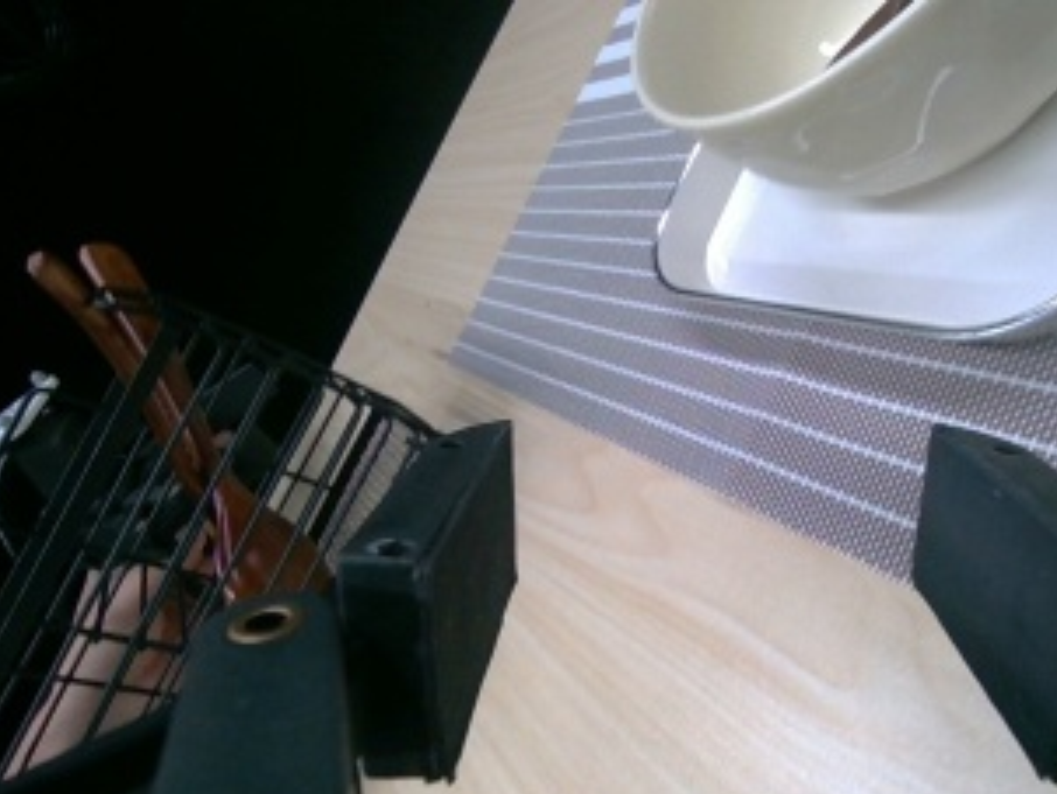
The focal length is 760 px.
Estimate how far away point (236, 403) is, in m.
0.449
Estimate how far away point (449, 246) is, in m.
0.457
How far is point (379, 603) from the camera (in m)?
0.068
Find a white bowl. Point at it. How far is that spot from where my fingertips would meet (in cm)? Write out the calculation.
Where the fingertips would meet: pixel (703, 463), depth ≈ 11.2 cm
White bowl: pixel (862, 127), depth ≈ 16.0 cm
Ahead = object depth - fingertip depth = 16.0 - 11.2 = 4.8 cm
Right of the fingertips ≈ 3.7 cm
Down from the fingertips ≈ -6.8 cm
Straight-line distance = √(ahead² + right² + down²) = √(4.8² + 3.7² + (-6.8)²) = 9.1 cm
